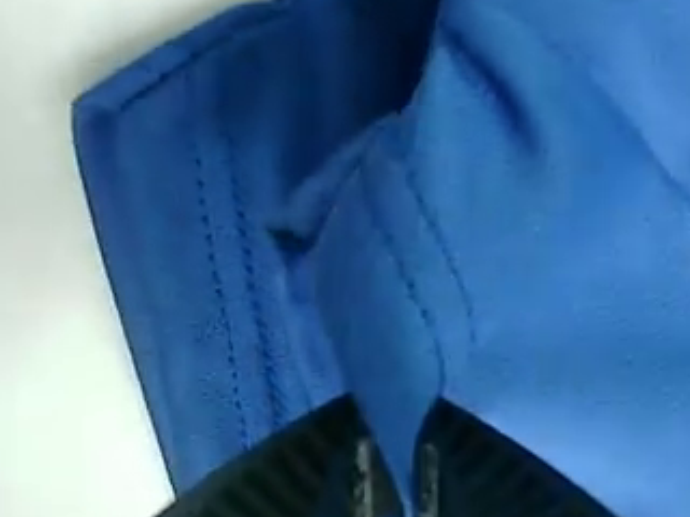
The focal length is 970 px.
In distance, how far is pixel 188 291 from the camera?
0.527ft

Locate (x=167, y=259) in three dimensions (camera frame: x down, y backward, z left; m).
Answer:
(0.000, -0.160, 0.028)

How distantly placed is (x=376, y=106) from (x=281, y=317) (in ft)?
0.123

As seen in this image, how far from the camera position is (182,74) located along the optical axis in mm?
153

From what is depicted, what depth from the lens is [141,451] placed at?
0.176 meters

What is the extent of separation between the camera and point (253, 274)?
0.520 ft

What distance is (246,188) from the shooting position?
0.155 metres

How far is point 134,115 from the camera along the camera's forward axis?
0.155 metres

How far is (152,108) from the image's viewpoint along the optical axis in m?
0.155

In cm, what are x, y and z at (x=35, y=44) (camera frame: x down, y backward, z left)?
(-3.3, -15.7, 4.7)

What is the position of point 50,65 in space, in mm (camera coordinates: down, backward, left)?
(-30, -158, 45)

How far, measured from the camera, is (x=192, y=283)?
0.525 ft

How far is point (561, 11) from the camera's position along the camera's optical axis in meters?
0.141

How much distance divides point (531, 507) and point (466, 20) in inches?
2.88

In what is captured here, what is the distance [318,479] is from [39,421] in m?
0.081

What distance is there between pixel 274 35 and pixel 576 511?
0.280 feet
